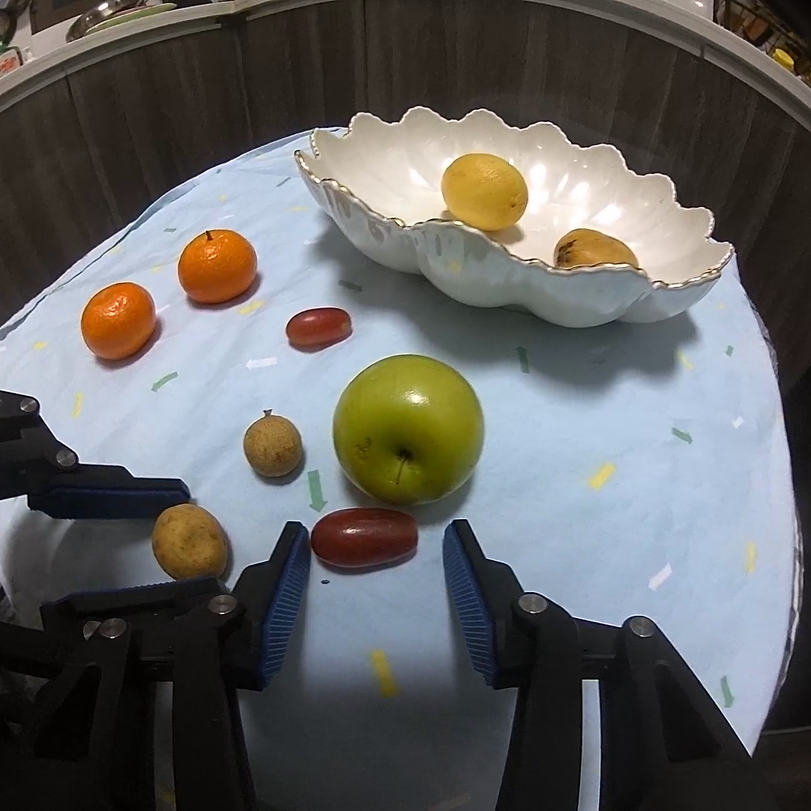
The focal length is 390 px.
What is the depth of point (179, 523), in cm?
10.7
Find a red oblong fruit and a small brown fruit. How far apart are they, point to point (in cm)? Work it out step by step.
Red oblong fruit: at (364, 538), depth ≈ 11.2 cm
Small brown fruit: at (273, 446), depth ≈ 12.7 cm
Offset in the image plane ≈ 4.1 cm
Depth offset = 12.7 − 11.2 = 1.5 cm
Straight-line distance = √(offset in the image plane² + depth offset²) = √(4.1² + 1.5²) = 4.4 cm
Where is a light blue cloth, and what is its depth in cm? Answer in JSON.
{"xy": [619, 499], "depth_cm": 12.8}
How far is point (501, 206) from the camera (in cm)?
19.2
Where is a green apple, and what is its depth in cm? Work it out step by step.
Position in the image: (407, 430)
Edges: (332, 429), (485, 429)
Apparent size = 485 − 332 = 153 px
Actual size ≈ 4.5 cm
Distance = focal length × actual size ÷ apparent size = 390 × 4.5 ÷ 153 = 11.5 cm
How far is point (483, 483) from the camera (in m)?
0.135
